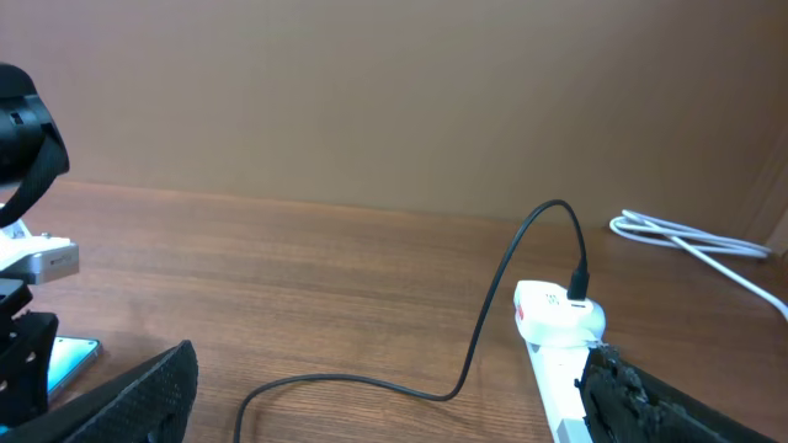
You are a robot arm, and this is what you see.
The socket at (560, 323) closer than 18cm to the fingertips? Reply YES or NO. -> NO
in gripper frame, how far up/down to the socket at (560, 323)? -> down 14.3cm
